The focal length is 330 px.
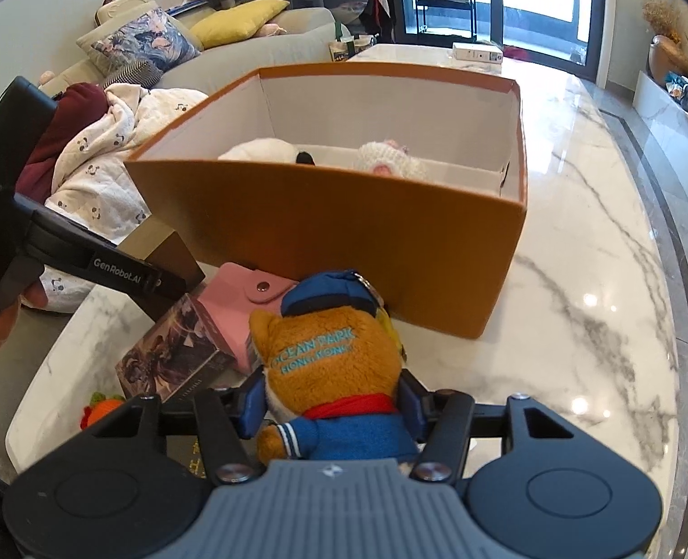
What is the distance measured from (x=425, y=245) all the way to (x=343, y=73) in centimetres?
25.5

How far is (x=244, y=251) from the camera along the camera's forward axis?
0.841 feet

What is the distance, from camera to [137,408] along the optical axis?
0.074 metres

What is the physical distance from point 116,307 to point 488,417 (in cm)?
33.3

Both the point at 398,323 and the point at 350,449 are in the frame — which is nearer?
the point at 350,449

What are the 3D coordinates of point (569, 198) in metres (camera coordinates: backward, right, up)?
(-0.302, 0.245, 0.090)

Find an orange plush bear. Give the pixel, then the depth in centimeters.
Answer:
(327, 361), 11.5 centimeters

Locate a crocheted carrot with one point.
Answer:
(99, 408)

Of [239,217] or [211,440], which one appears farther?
[239,217]

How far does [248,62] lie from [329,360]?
3.872 ft

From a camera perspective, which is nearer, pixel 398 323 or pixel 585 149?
pixel 398 323

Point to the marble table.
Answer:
(589, 306)

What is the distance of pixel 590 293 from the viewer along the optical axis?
22.9 centimetres

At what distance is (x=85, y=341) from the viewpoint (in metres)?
0.261

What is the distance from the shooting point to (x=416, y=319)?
22.6 cm

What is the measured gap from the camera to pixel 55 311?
529 millimetres

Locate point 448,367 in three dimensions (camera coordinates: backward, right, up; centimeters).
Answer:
(-21.1, 6.9, -5.7)

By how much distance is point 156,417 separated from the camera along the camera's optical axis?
72mm

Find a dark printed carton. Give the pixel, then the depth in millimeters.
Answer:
(174, 351), 200 millimeters

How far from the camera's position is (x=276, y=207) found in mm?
199

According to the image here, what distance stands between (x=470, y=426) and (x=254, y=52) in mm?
1290
